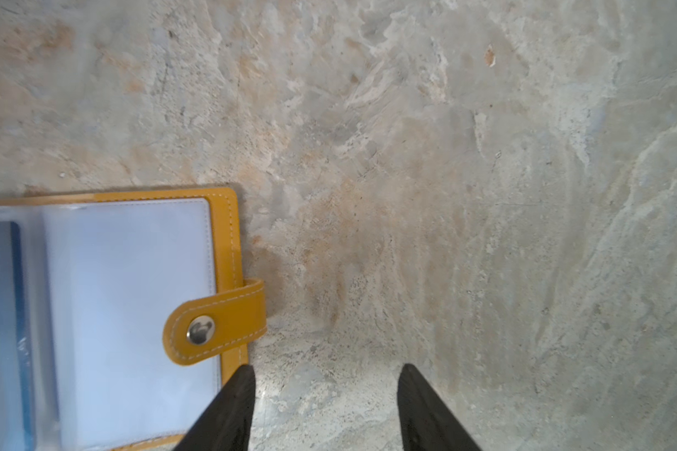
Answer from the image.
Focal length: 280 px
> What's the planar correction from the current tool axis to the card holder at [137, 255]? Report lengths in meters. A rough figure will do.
In the tool frame, pointing the fingers straight at the card holder at [137, 255] calls for a shift of 0.08 m left and 0.02 m up.
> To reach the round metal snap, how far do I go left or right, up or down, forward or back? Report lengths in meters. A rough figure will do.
That's 0.04 m left, 0.01 m up and 0.01 m forward.
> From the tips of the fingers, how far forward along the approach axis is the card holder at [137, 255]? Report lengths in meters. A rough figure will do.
0.04 m or so.
